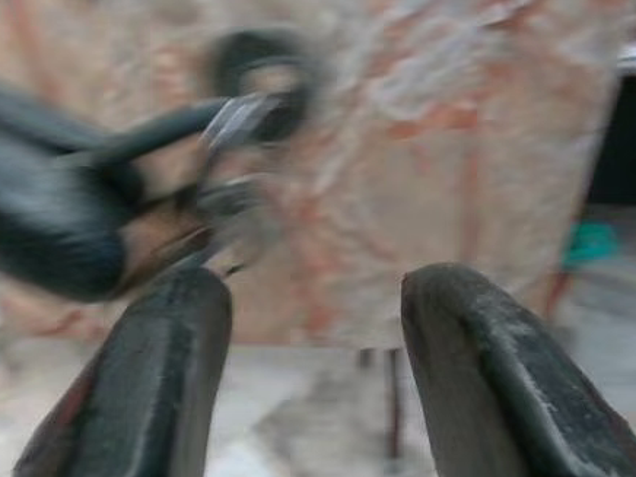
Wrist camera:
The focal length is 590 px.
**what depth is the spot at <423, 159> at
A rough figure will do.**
85 cm

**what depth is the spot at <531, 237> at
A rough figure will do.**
91 cm

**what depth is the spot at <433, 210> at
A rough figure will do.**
88 cm

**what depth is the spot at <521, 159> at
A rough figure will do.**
86 cm

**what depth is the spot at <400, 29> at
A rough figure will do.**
77 cm

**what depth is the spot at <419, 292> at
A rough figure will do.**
9 cm

